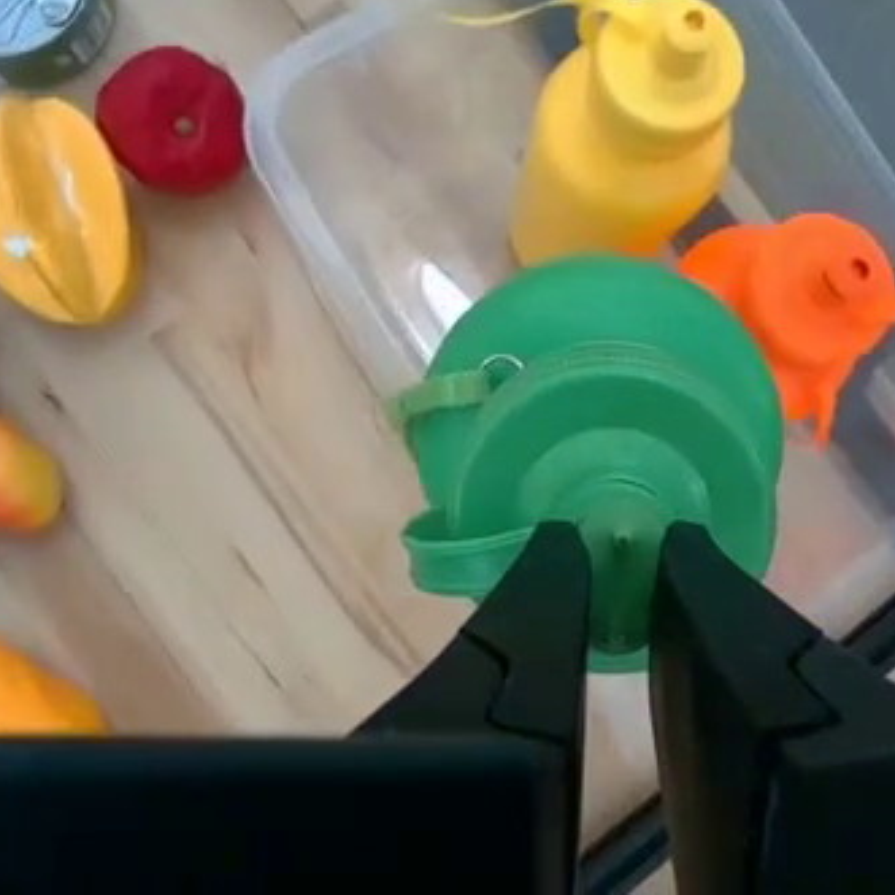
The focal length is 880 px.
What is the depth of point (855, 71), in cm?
143.1
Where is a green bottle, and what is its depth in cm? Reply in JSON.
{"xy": [593, 450], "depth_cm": 11.8}
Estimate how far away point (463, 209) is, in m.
0.449
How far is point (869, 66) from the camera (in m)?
1.435
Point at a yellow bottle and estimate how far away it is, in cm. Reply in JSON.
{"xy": [625, 123], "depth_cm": 28.0}
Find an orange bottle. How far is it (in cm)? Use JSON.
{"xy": [826, 287], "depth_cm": 26.9}
